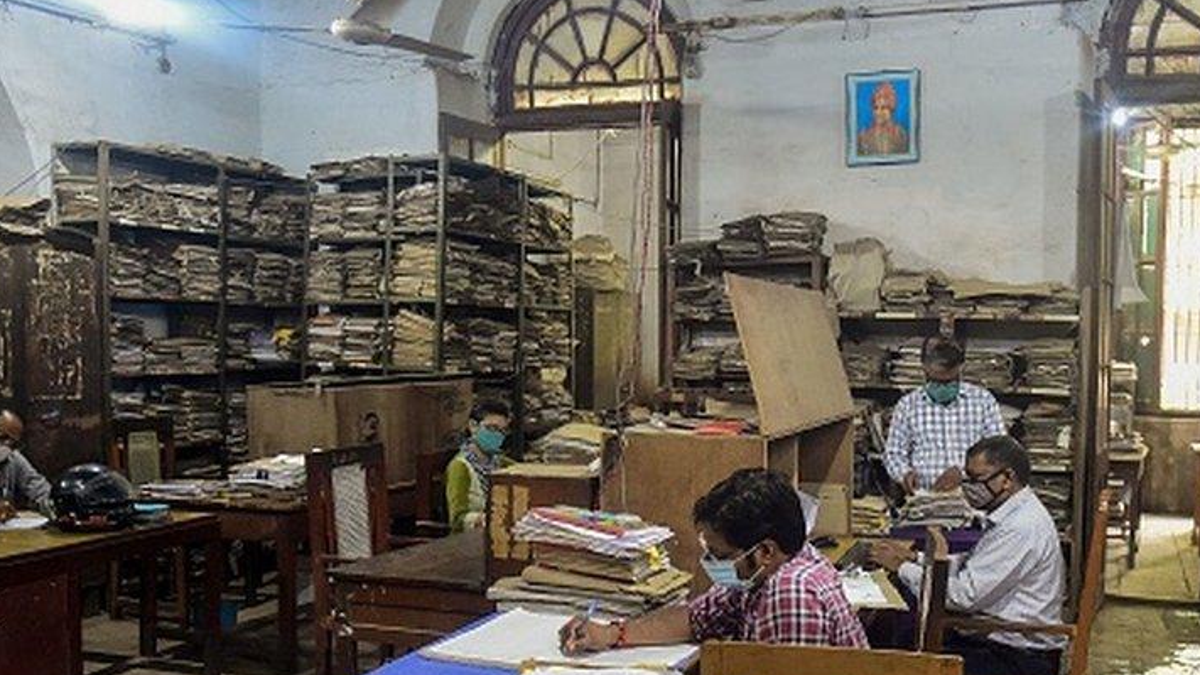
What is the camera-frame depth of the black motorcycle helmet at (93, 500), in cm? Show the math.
Edges: (50, 496), (134, 496)
Real span across the line of sight ≈ 33.2 cm
Span in pixels = 134 - 50 = 84 px
Focal length ≈ 1190 px
Depth = focal length * real span / span in pixels = 1190 * 33.2 / 84 = 470.3 cm
